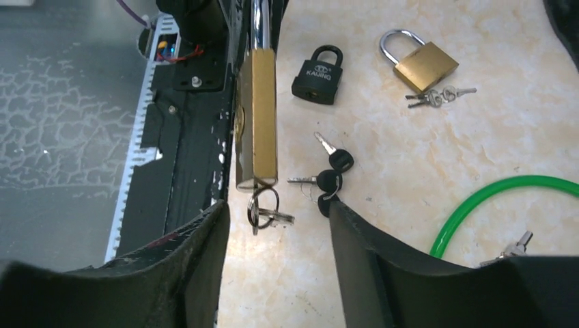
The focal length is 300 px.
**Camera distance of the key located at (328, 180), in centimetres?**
33.9

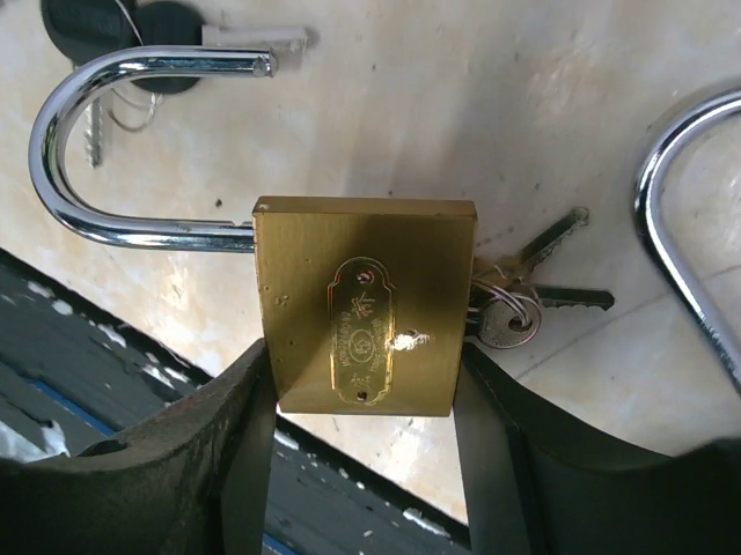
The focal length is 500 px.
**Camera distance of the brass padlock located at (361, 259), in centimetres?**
11.4

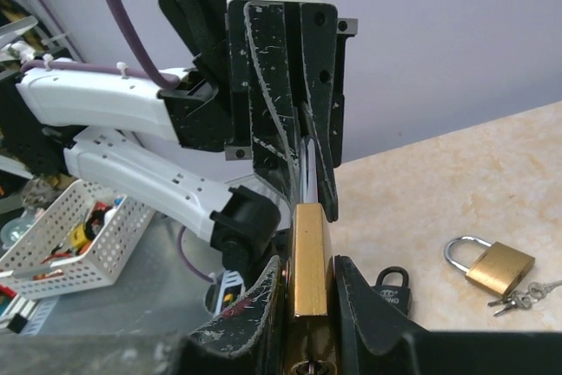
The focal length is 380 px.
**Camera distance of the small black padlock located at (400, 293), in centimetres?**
44.7

